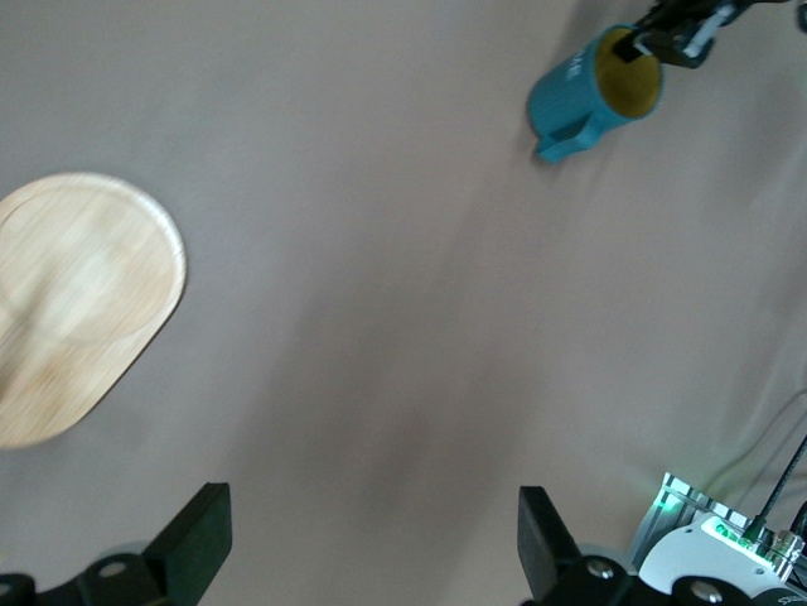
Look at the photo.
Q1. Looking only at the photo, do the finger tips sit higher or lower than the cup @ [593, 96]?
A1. In the photo, the finger tips appear lower than the cup @ [593, 96].

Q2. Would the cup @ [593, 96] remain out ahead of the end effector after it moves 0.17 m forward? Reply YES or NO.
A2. YES

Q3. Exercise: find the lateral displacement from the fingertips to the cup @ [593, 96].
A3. About 6.6 in to the right.

